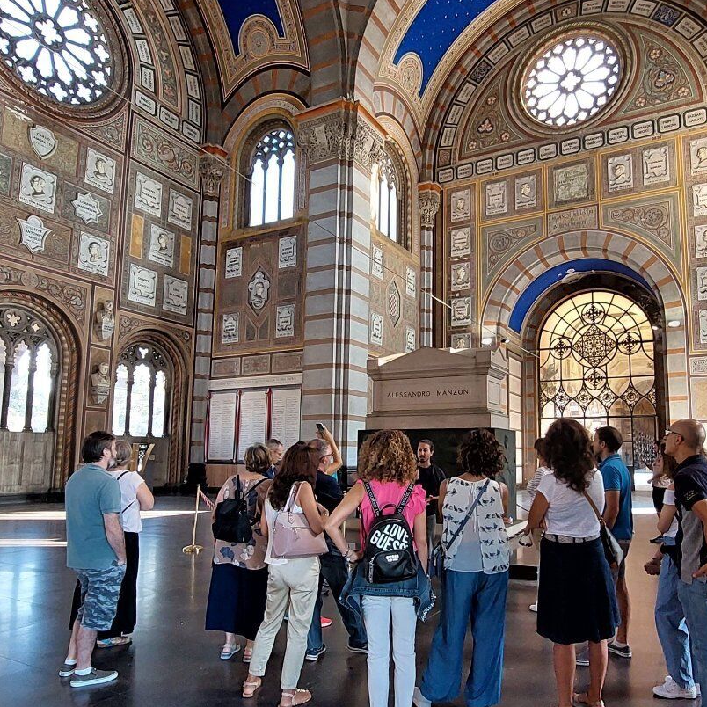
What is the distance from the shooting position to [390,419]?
779cm

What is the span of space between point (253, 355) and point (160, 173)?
5288 mm

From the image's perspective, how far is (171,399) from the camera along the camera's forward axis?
16.1 metres

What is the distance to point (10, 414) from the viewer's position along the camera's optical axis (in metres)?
12.9

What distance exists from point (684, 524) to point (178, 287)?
15347 millimetres

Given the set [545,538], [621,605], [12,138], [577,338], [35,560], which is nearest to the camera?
[545,538]

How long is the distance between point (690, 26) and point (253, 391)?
1480cm

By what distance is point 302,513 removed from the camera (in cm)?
297

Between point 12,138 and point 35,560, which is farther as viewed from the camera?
point 12,138

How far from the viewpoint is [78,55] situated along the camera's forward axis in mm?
14718

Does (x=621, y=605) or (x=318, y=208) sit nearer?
(x=621, y=605)

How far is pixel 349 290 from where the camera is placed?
554 inches

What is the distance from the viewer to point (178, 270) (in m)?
16.3

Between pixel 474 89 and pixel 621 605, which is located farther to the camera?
pixel 474 89

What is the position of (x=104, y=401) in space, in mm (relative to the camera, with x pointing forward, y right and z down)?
(13967, -5663, 1151)

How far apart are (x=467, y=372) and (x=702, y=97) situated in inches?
489

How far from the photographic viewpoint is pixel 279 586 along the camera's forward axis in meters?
3.01

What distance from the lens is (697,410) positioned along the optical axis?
13137 millimetres

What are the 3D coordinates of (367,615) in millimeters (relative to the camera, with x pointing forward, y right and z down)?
(2501, 66, 1168)

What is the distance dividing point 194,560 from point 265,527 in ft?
11.7

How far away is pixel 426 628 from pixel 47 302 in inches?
477

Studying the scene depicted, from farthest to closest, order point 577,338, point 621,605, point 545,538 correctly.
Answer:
point 577,338
point 621,605
point 545,538

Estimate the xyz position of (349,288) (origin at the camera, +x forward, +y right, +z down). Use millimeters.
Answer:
(14063, -36, -1514)
